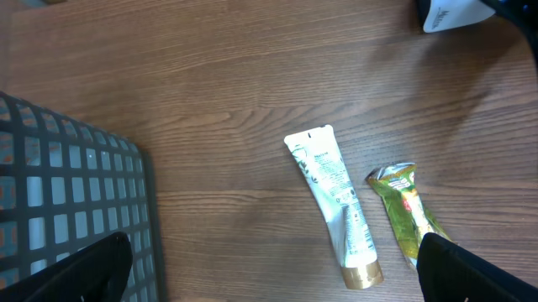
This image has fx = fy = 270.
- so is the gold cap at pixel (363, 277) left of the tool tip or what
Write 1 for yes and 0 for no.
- 0
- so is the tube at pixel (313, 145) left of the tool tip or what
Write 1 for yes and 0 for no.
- 0
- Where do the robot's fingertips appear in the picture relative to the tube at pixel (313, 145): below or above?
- below
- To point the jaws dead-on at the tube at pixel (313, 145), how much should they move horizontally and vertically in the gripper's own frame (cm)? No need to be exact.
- 6 centimeters right / 8 centimeters down
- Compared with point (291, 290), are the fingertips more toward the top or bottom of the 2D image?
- top
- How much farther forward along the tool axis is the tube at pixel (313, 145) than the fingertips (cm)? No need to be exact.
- around 27 centimeters
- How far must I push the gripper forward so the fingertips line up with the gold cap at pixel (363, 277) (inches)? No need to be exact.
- around 6 inches
